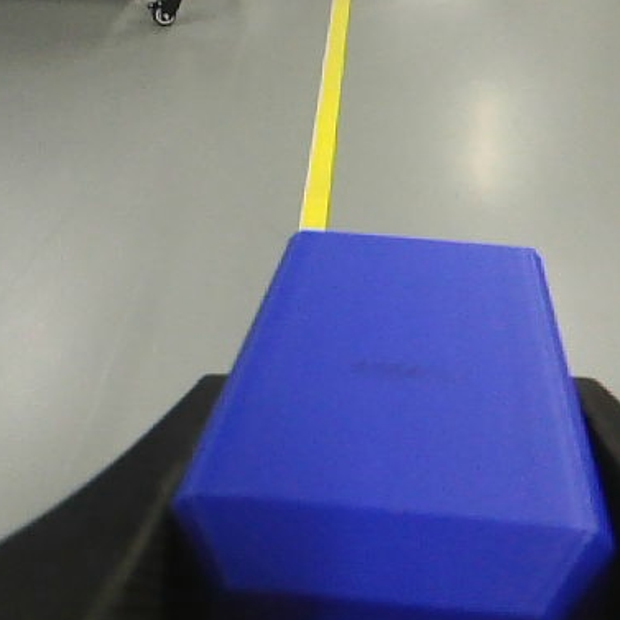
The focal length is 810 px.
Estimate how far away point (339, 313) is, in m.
0.11
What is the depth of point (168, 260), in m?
1.62
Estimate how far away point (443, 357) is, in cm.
10.6
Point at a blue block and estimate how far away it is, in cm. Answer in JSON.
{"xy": [390, 490], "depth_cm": 8.5}
